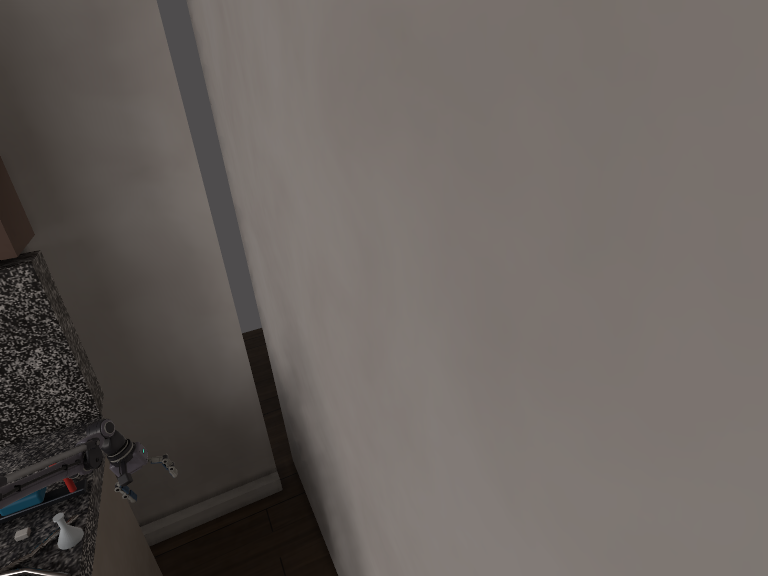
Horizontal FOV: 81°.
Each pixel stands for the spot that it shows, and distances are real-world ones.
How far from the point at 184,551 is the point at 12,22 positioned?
6.929 feet

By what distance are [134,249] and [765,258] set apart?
1.851 meters

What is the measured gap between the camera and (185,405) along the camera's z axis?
199.3 cm

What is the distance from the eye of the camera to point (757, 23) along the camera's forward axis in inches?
6.28

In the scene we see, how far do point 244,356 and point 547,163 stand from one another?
194.6 centimetres

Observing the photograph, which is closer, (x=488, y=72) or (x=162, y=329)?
(x=488, y=72)

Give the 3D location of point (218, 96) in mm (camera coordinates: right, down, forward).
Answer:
(-530, -614, 1451)

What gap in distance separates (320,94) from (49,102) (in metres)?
1.323

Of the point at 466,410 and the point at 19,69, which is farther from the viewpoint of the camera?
the point at 19,69

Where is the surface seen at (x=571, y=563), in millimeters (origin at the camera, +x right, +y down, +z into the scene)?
(144, 211, 347)

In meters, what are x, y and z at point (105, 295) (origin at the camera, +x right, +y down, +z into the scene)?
(-1.041, 0.028, 1.693)

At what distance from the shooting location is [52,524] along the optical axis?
1155 millimetres

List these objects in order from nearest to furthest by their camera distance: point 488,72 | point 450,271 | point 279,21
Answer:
point 488,72 → point 450,271 → point 279,21

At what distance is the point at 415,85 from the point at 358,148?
154mm

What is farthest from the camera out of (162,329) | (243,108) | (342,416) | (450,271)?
(162,329)

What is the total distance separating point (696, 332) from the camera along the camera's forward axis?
0.686 ft

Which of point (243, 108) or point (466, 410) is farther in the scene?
point (243, 108)

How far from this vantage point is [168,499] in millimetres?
2129

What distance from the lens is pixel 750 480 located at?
0.669 ft

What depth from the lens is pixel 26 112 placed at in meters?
1.407

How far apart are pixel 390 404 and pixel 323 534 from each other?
1.679 meters

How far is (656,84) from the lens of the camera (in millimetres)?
197

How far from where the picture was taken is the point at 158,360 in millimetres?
1869
